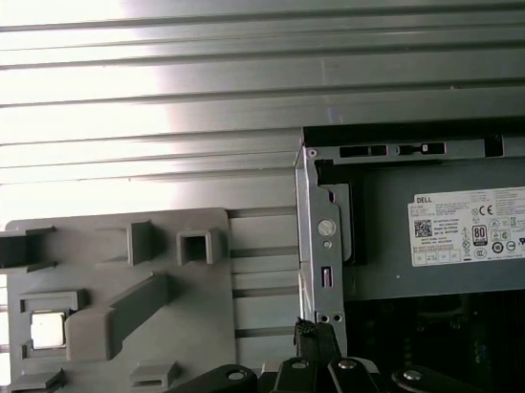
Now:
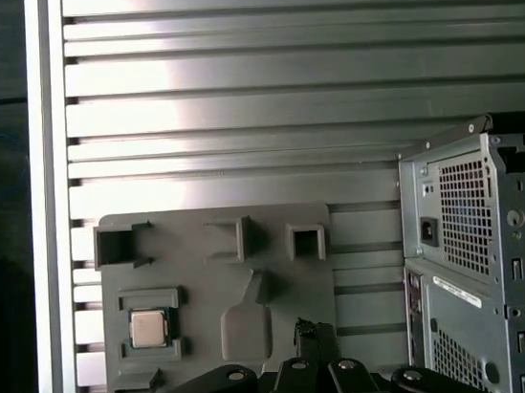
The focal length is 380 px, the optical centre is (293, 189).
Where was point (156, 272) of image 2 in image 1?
[60, 275]
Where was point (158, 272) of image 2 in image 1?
[62, 275]
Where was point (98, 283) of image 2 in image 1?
[5, 286]
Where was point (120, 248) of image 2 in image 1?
[25, 251]
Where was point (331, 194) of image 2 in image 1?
[233, 199]
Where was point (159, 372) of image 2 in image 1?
[61, 372]
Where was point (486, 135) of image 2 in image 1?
[304, 148]
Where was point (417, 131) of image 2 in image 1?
hidden
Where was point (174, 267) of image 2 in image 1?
[78, 270]
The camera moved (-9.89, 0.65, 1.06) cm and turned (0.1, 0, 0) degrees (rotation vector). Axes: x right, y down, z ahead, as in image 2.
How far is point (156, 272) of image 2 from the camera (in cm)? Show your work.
In image 1: (60, 275)
Lens distortion: small
Without the rotation = (60, 275) rotated by (-0.1, 0, 0) degrees = (60, 276)
Disparity in x = 60 - 156 = -96 px
Pixels from centre = 60 - 293 = -233 px
Depth = (focal length * move right - pixels from centre * move ahead) / disparity = (380 * (-9.89) - (-233) * 1.06) / (-96) = (-3758.2 - (-246.98)) / (-96) = -3511.22 / (-96) = 36.6 cm
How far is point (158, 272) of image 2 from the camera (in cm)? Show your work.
In image 1: (62, 275)
Lens distortion: small
Without the rotation = (62, 275) rotated by (-0.1, 0, 0) degrees = (62, 276)
Disparity in x = 62 - 158 = -96 px
Pixels from centre = 62 - 293 = -231 px
Depth = (focal length * move right - pixels from centre * move ahead) / disparity = (380 * (-9.89) - (-231) * 1.06) / (-96) = (-3758.2 - (-244.86)) / (-96) = -3513.34 / (-96) = 36.6 cm
